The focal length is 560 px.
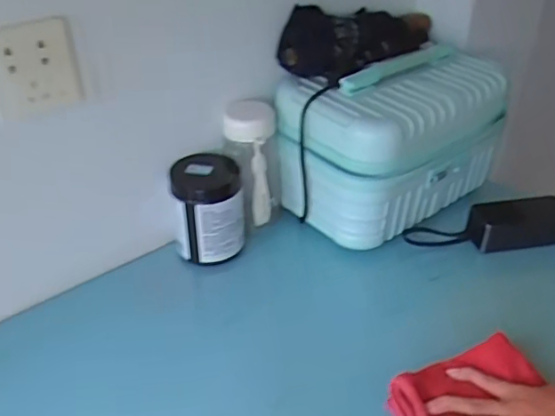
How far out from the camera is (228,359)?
0.727 m

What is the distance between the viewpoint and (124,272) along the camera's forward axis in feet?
2.335

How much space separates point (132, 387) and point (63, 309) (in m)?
0.126

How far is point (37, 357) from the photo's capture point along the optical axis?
63.9 centimetres

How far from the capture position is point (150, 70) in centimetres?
64.9

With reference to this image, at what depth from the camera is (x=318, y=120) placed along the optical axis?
66.2cm

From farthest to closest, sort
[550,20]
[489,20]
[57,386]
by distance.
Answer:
[550,20] → [489,20] → [57,386]

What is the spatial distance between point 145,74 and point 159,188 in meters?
0.137

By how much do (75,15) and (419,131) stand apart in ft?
1.258

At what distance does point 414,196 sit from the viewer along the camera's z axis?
0.700 m

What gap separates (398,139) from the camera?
631mm

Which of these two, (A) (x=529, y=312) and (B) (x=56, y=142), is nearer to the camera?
(B) (x=56, y=142)

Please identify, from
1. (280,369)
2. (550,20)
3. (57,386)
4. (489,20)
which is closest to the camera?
(57,386)

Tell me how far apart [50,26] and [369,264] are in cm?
46.5

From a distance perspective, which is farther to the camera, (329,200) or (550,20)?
(550,20)

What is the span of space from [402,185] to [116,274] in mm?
372

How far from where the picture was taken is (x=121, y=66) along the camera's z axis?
621 millimetres

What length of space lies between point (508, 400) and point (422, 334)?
0.675ft

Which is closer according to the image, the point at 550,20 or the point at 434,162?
the point at 434,162

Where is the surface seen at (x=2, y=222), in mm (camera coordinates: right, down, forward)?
(-292, 16, 593)

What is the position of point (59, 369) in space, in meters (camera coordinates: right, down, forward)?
(-0.254, 0.188, 0.650)

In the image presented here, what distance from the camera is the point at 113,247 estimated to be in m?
0.695

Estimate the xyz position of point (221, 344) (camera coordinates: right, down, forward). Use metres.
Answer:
(-0.072, 0.177, 0.725)
